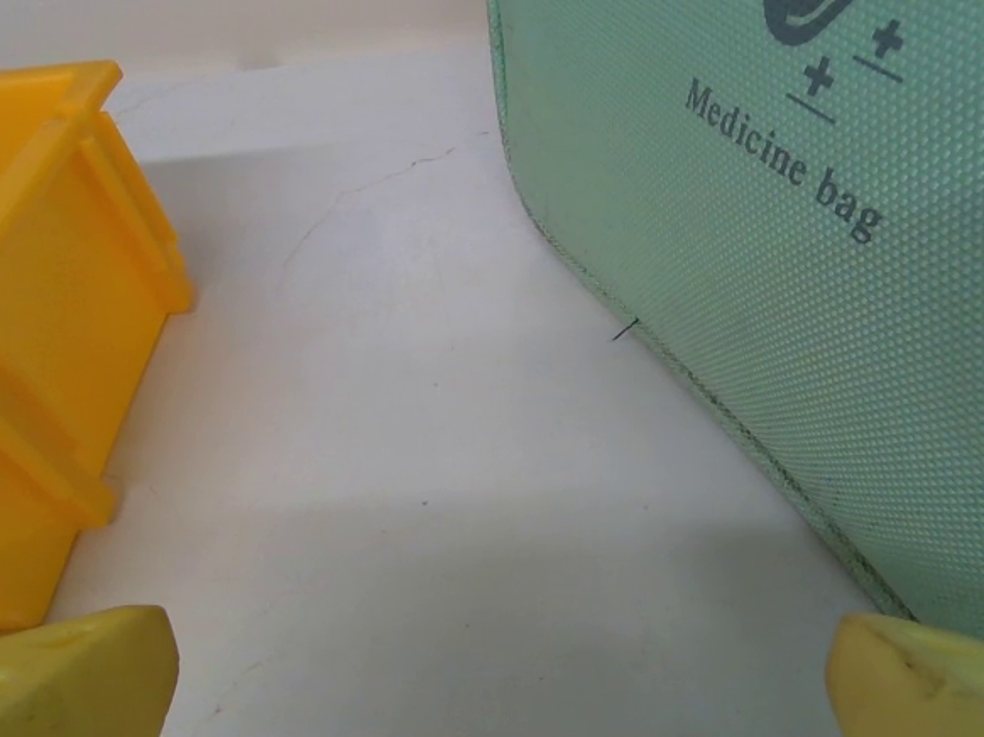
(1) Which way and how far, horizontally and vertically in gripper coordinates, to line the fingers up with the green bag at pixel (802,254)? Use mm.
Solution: To center the green bag at pixel (802,254) on the tool axis, the gripper moves 60 mm to the right and 40 mm up.
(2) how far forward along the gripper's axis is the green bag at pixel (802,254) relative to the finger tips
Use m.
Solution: The green bag at pixel (802,254) is 0.065 m ahead.
